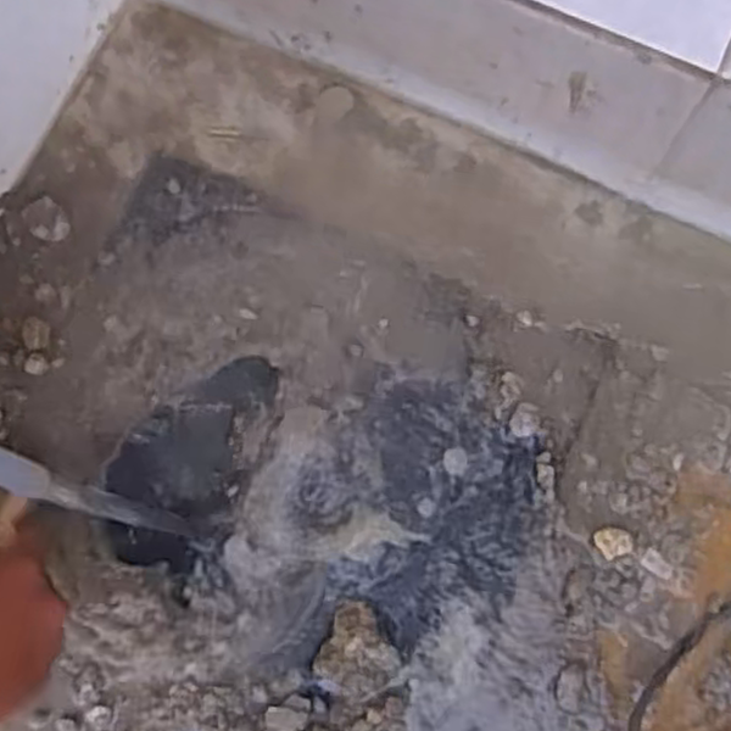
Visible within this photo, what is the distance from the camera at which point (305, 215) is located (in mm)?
606

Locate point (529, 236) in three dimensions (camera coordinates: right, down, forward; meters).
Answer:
(0.112, -0.087, 0.607)

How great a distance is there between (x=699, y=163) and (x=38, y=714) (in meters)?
0.52

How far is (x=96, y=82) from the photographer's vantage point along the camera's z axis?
25.05 inches

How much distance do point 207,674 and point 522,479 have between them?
228 mm

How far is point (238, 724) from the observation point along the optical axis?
52.0cm

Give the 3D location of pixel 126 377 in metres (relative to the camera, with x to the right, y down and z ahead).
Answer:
(-0.155, 0.008, 0.575)

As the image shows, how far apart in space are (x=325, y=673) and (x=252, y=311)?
235 mm

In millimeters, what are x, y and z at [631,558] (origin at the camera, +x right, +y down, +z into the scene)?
(165, 120, 542)

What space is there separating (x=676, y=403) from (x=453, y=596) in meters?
0.19

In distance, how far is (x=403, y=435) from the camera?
56.9 cm

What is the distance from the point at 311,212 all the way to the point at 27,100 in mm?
194

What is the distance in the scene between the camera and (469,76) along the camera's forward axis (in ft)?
1.82

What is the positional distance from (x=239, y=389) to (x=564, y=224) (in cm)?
24.8

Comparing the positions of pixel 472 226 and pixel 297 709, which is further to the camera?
pixel 472 226

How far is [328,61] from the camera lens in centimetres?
63.2

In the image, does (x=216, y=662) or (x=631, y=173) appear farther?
(x=631, y=173)

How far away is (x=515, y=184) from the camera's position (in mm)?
619

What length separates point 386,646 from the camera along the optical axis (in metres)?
0.52

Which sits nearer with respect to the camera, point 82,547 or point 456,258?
point 82,547

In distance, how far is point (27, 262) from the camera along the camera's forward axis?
594 millimetres
